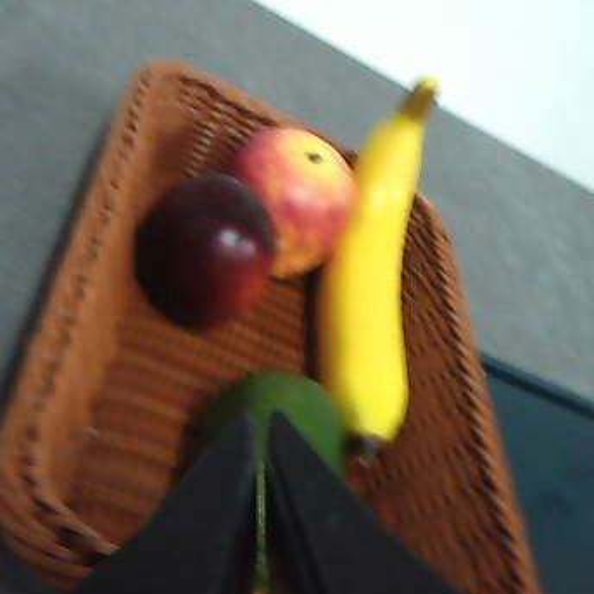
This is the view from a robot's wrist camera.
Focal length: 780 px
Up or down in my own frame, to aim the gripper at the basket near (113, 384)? Down.
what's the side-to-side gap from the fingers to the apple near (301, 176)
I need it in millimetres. Right by 18 millimeters.
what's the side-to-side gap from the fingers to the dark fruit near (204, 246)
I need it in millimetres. Left by 25 millimeters.
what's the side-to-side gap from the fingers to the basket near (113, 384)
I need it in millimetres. Left by 61 millimeters.
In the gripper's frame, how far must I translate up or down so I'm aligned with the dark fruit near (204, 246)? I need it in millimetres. Down by 43 millimeters.
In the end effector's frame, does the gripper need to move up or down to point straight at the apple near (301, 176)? Down.
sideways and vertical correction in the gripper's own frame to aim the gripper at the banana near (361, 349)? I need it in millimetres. Right by 44 millimeters, down by 97 millimeters.
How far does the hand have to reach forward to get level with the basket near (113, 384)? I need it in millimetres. 173 millimeters.
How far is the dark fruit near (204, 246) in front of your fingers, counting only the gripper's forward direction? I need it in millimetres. 203 millimeters.
